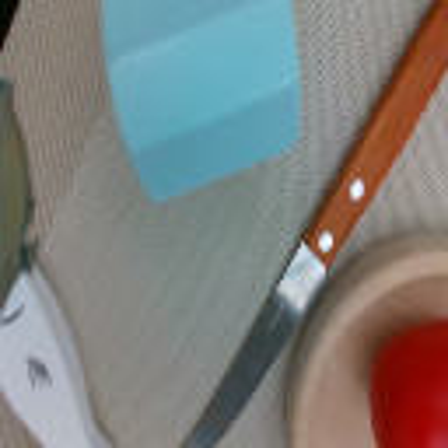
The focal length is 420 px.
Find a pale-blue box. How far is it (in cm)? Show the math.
Location: (204, 92)
Endpoints: (113, 99), (299, 99)
Span in the image = 299 - 113 = 186 px
Actual span ≈ 4.7 cm
Distance from the camera = focal length * actual span / span in the image = 420 * 4.7 / 186 = 10.6 cm
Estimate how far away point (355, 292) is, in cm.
18.1
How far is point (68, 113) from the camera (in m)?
0.16
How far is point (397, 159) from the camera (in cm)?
18.5
